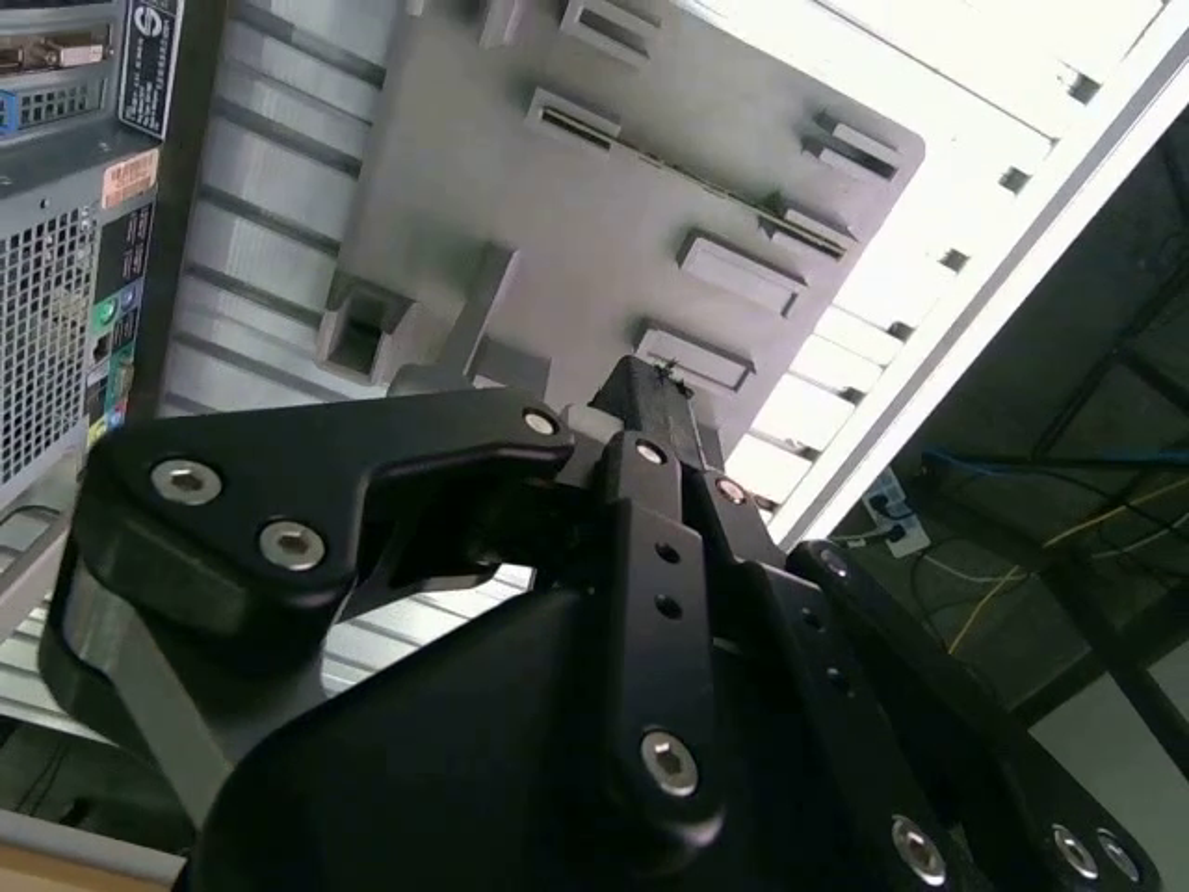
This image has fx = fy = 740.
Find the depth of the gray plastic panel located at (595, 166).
31.3 cm
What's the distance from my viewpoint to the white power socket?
142.8 cm
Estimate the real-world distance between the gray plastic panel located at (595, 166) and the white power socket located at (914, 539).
131.7 cm
